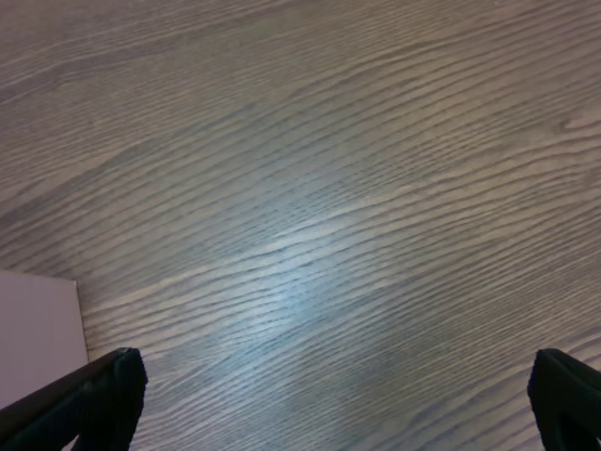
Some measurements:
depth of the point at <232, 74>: 37.1 centimeters.
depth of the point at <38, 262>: 34.1 centimeters.
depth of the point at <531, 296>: 30.8 centimeters.
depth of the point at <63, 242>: 34.4 centimeters.
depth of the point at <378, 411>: 29.7 centimeters.
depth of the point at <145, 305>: 32.7 centimeters.
